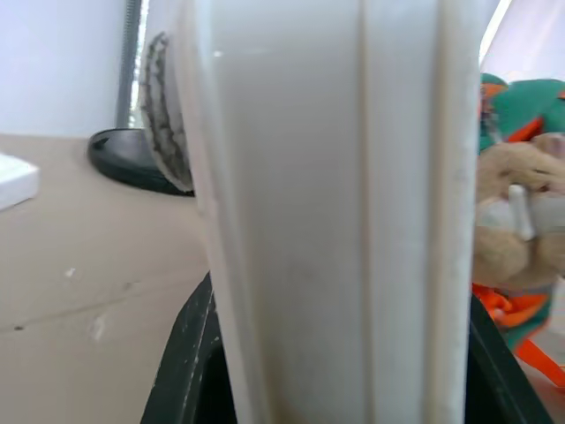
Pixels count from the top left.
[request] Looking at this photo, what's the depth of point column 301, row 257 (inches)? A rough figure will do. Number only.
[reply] 2
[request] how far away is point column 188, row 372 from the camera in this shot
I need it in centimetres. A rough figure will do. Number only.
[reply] 6
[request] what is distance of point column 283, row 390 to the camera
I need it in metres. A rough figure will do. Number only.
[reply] 0.06
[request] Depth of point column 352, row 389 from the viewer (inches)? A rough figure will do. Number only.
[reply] 2
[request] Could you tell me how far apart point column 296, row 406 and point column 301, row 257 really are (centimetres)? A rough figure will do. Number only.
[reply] 3
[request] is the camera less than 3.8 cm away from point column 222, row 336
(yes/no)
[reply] no
